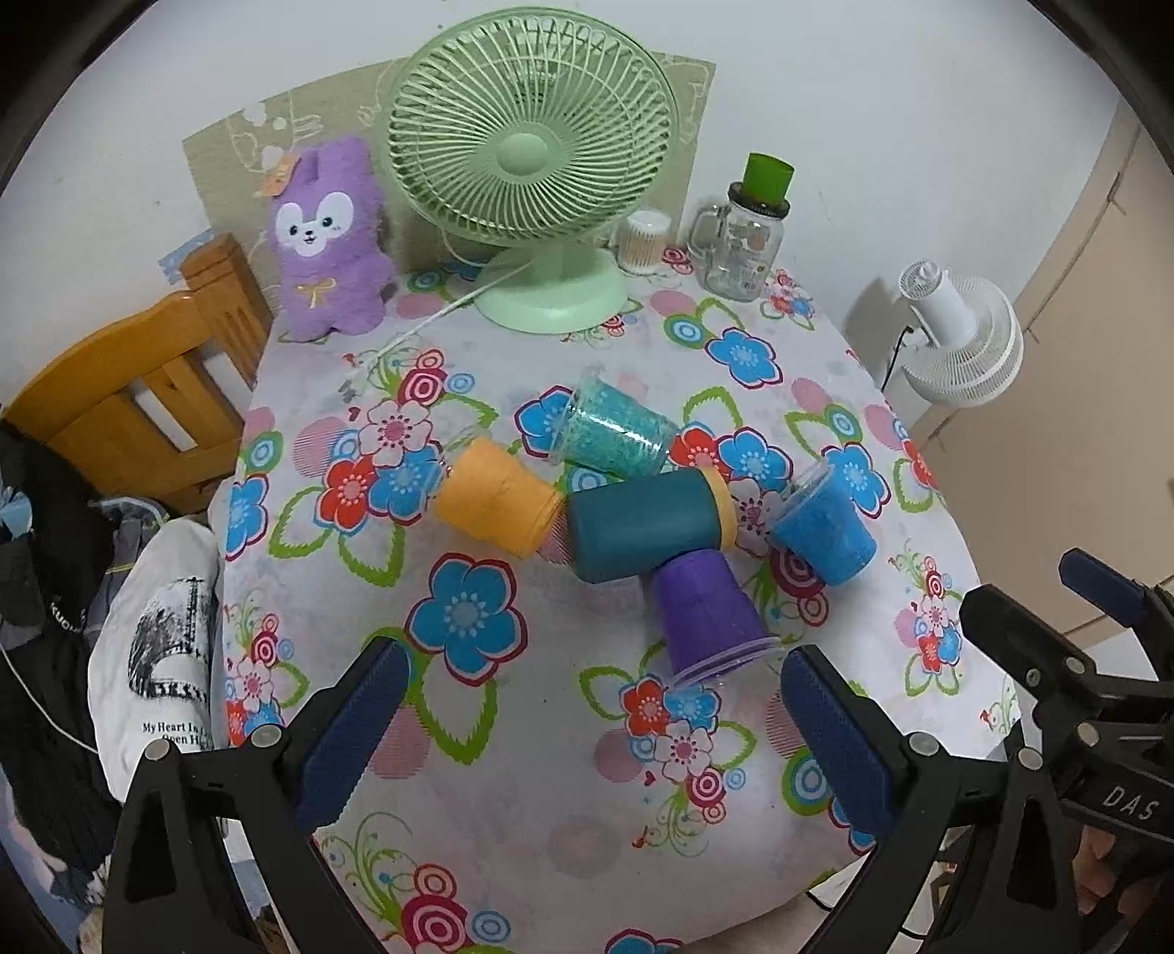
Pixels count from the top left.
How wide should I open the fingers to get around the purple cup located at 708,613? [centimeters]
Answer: 5.7
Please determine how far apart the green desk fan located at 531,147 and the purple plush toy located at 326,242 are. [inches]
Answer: 9.7
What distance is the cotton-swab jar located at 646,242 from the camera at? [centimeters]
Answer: 46.1
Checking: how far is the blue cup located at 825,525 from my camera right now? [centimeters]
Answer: 29.5
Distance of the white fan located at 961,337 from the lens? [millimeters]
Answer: 552
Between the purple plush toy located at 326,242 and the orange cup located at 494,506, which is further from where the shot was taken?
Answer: purple plush toy
